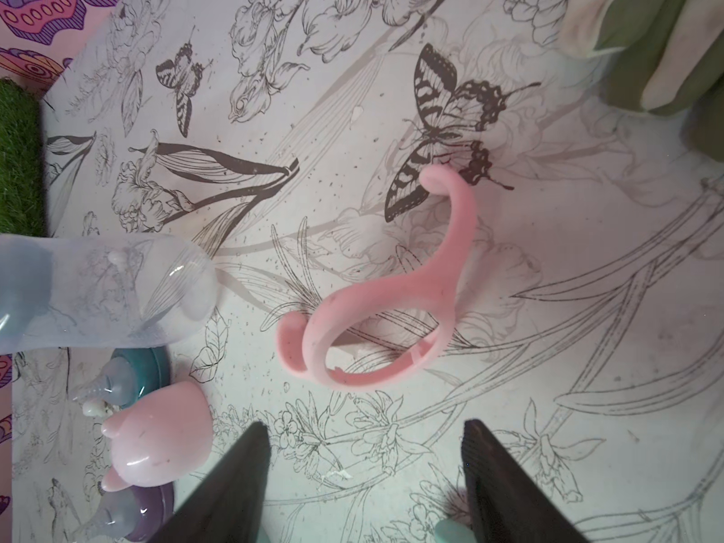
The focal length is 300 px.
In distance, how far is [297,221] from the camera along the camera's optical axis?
21.1cm

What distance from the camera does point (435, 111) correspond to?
0.16 m

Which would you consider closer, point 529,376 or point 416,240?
point 529,376

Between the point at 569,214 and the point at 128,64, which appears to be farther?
the point at 128,64

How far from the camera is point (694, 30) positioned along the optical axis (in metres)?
0.10

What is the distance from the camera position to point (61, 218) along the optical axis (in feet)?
1.40

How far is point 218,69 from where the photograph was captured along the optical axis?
0.26 metres

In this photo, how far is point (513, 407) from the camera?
0.463ft

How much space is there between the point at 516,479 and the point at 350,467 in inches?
5.42

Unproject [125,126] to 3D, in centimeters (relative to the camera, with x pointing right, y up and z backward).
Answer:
(-26.5, 15.2, -34.1)

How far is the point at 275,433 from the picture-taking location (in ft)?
0.71

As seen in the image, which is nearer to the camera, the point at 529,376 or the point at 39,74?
the point at 529,376

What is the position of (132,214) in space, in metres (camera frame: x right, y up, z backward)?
(-0.245, 0.057, -0.326)

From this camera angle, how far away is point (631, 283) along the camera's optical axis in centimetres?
12.1

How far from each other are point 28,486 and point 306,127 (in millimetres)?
651

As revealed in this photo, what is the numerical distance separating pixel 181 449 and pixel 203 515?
214 millimetres

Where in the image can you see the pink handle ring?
[384,302]

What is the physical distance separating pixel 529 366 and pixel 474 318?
1.19 inches
